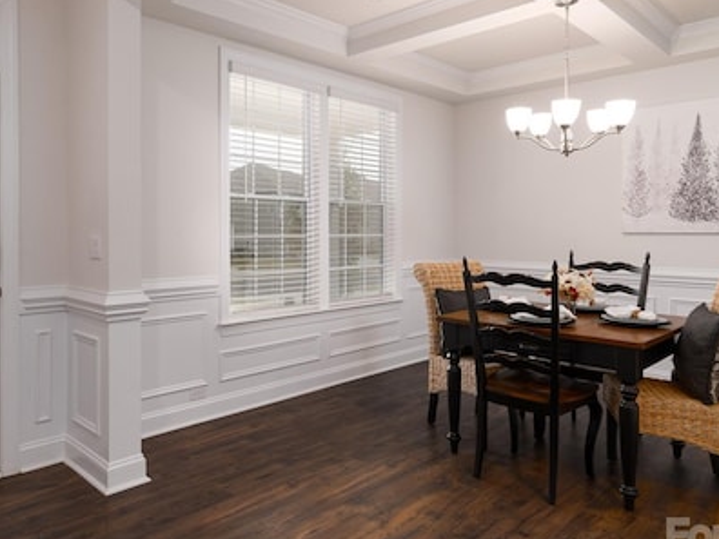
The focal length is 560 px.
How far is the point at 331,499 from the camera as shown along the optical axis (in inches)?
111

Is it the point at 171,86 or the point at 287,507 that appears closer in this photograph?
the point at 287,507

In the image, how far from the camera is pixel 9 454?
2843 mm

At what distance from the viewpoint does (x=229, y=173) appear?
3.88m

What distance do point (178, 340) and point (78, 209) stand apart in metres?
1.13

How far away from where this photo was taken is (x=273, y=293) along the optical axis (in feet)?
14.1

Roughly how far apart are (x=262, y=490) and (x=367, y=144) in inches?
126

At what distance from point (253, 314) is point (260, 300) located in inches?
5.4

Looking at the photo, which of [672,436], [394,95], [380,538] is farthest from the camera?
[394,95]

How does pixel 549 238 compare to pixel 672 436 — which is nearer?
pixel 672 436

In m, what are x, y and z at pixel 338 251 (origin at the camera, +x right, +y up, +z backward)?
(-0.20, 0.16, -4.85)

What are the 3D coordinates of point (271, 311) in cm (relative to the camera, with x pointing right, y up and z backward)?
(-68, -31, -427)

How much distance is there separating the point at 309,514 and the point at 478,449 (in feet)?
3.27

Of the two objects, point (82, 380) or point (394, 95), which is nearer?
point (82, 380)

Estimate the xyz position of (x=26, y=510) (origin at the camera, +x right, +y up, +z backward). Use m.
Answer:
(-1.56, -1.13, -2.50)

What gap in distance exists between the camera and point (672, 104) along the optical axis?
4969 mm

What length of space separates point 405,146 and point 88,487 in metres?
4.01

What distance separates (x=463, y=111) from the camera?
6.09 metres

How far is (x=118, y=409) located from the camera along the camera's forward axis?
9.21 ft

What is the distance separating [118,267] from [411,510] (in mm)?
1860

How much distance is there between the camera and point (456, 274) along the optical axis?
14.1 feet

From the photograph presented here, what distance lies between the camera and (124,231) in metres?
2.79

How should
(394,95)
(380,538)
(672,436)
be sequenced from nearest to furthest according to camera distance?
(380,538) → (672,436) → (394,95)
